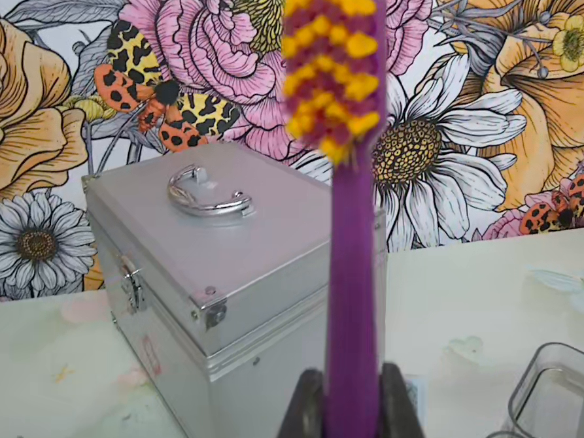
- which one is more distant point (498,207) or point (68,409)
= point (498,207)
- Along the viewing direction, how far away is point (473,1) in centimetres?
= 47.0
- Which has the larger depth value, point (515,0) or point (528,154)?
= point (528,154)
